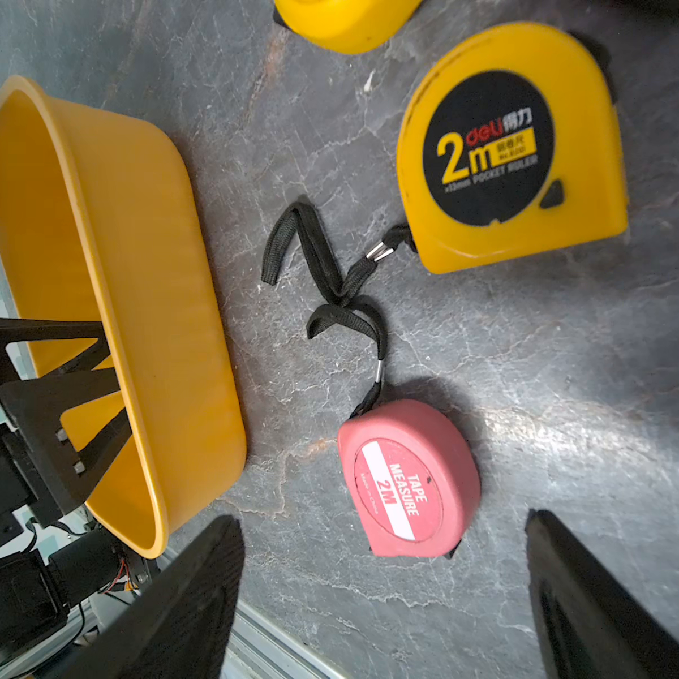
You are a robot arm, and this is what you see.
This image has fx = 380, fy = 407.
1. how much to nudge the hand left or right for the pink tape measure @ <405, 480>
I need it in cm. Answer absent if you can't see it.
right 0.9
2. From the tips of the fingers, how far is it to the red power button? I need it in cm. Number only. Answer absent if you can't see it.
absent
